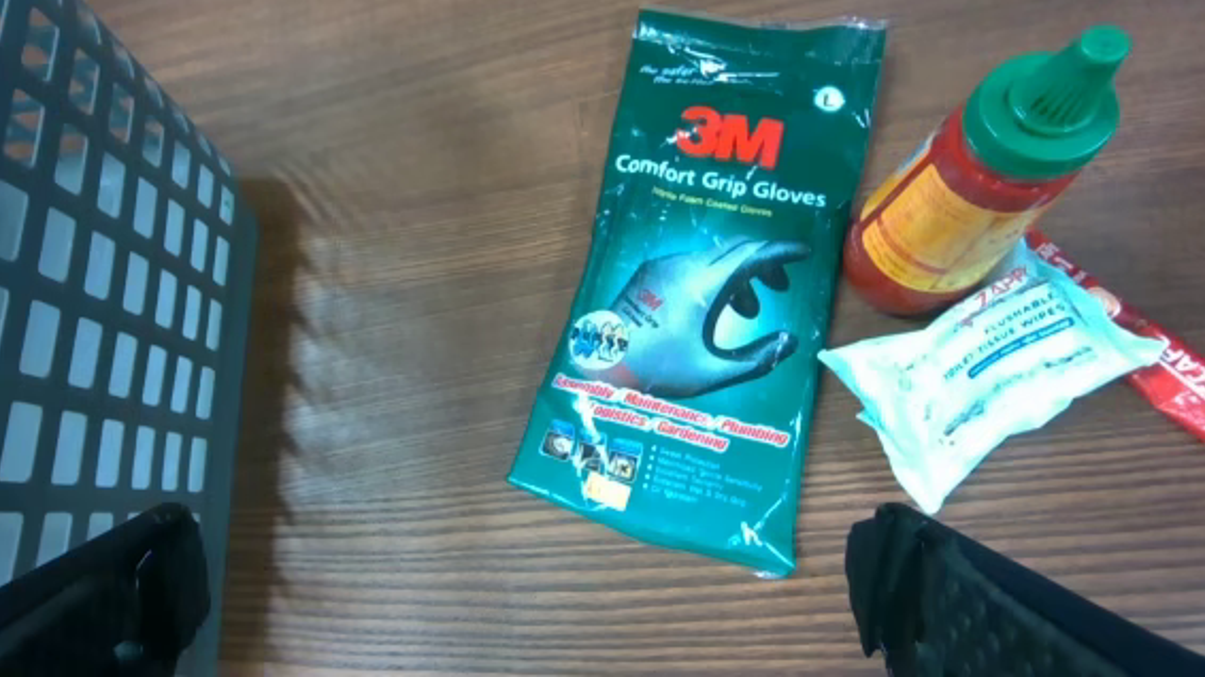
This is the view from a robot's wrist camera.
If the green ribbed lid were dragged vertically to the bottom of the photo, would the bottom-right quarter contain it? Format: JSON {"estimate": "yes"}
For the slowest grab of the bottle at (x=946, y=218), should the gripper parked at the left or right edge of the picture be used? Format: JSON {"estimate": "left"}
If I push the green ribbed lid from its left side, will it move toward the centre or away from the centre of the photo? Format: JSON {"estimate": "away from the centre"}
If objects in the photo were listed from top to bottom, which of the white packet at (x=965, y=382) or the bottle at (x=946, y=218) would come earlier? Format: JSON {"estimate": "the bottle"}
